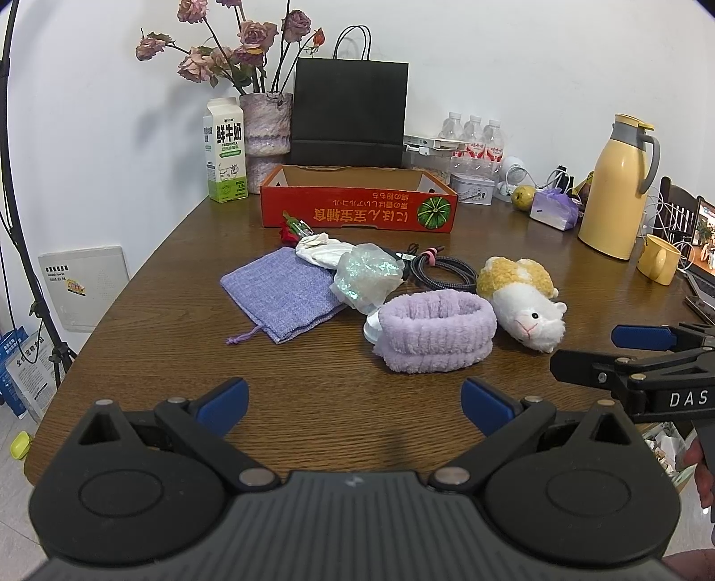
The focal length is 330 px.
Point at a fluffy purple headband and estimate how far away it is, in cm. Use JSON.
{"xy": [435, 330], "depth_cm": 23.7}
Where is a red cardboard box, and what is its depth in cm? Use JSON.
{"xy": [380, 198], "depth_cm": 51.5}
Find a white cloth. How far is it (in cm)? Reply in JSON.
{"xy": [321, 250], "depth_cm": 35.6}
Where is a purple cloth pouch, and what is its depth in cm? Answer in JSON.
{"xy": [284, 293], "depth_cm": 32.8}
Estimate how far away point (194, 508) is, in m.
0.046
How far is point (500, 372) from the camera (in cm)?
26.7
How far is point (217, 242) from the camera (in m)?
0.476
